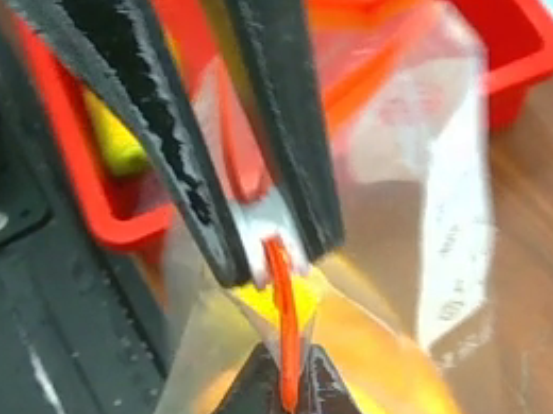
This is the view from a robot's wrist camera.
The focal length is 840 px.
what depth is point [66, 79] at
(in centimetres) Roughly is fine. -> I'd say 52 centimetres.
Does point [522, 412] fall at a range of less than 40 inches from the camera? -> yes
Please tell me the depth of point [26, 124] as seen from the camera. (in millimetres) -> It's 583 millimetres away.
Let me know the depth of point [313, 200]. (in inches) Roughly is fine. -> It's 5 inches away.
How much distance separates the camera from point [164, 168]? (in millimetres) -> Looks like 119 millimetres.
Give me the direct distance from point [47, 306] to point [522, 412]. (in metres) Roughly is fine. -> Estimated: 0.29 metres.
